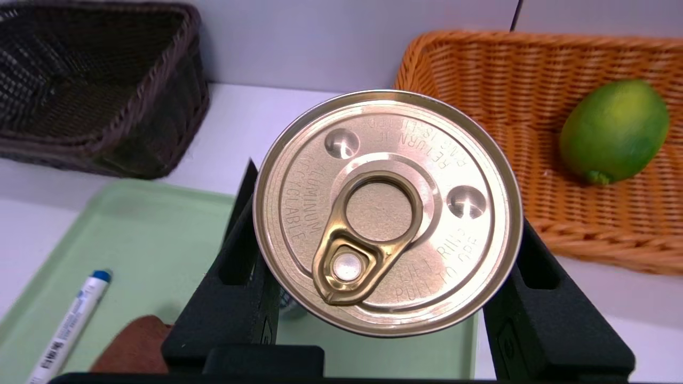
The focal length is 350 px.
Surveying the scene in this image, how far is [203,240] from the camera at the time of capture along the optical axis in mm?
326

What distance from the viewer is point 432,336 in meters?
0.258

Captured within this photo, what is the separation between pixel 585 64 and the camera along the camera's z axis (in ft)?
0.950

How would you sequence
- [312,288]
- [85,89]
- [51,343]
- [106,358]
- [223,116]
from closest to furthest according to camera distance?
[312,288], [106,358], [51,343], [223,116], [85,89]

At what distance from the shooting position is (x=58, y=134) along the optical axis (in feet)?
1.375

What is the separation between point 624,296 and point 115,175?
0.477 meters

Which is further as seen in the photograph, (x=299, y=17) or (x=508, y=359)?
(x=299, y=17)

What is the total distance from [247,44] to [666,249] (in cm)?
40.2

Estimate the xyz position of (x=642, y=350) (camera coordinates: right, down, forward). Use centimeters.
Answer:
(20.8, 10.9, 24.0)

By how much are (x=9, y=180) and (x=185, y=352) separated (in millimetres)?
496

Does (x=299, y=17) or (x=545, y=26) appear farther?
(x=299, y=17)

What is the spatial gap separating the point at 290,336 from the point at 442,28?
0.297 m

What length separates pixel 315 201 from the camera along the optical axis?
8.8cm

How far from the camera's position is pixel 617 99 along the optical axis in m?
0.254

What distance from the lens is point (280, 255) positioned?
0.276 feet

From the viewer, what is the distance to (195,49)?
0.352 metres

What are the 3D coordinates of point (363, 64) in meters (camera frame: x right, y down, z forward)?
(0.020, -0.140, 0.374)

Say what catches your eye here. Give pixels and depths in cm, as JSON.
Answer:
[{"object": "green lime", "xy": [614, 131], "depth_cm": 25.0}]
